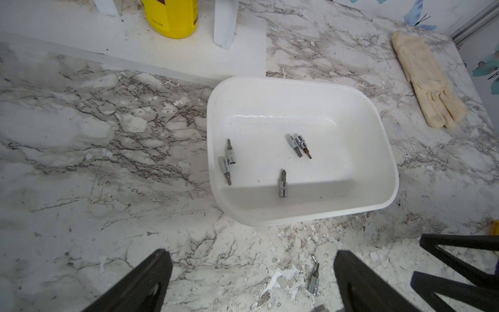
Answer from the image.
| the glossy white storage box at (258, 109) offset above or below gripper aim (wrist camera) | 3 centimeters up |
| the glossy white storage box at (258, 109) horizontal side vs hand | Right |
| jaw tip to the yellow bottle at (170, 15) distance | 28 centimeters |
| measured depth of the glossy white storage box at (258, 109) | 26 centimeters |
